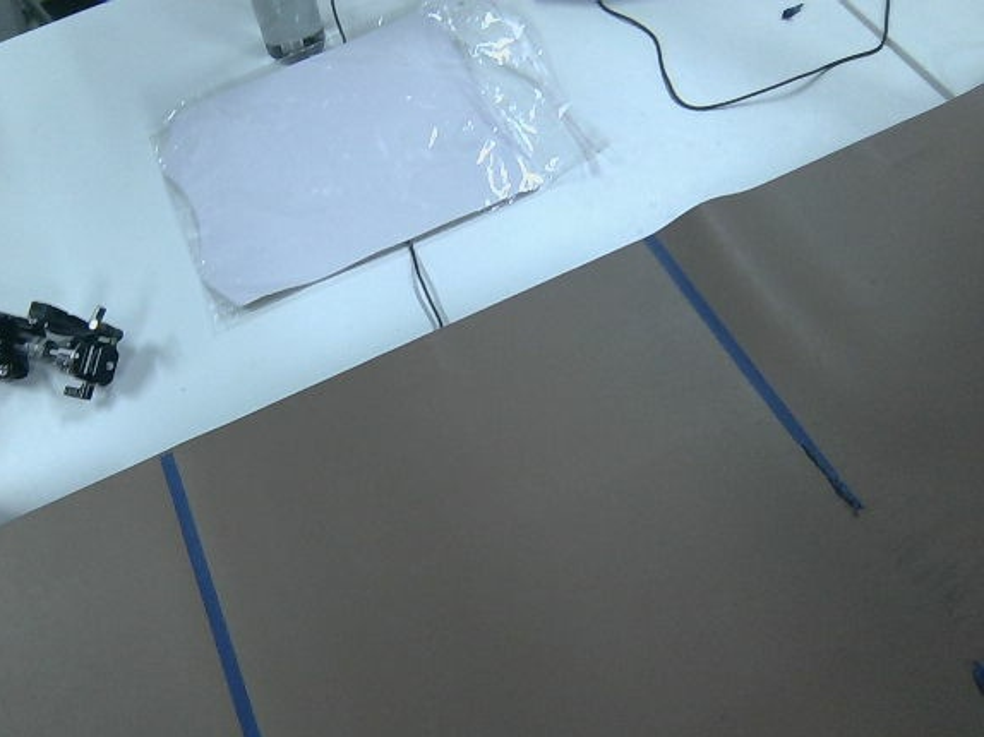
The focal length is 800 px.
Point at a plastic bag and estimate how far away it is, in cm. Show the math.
Pixel: (350, 155)
Opposite edges: (185, 217), (548, 67)
Size in the image = √((548 − 185)² + (217 − 67)²) = 393 px
Real size ≈ 42.0 cm
Distance = focal length × real size ÷ size in the image = 800 × 42.0 ÷ 393 = 85.5 cm
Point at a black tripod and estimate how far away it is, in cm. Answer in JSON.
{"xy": [6, 341], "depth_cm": 73.4}
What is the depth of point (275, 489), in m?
0.560
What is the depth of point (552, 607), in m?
0.504
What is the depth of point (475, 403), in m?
0.574
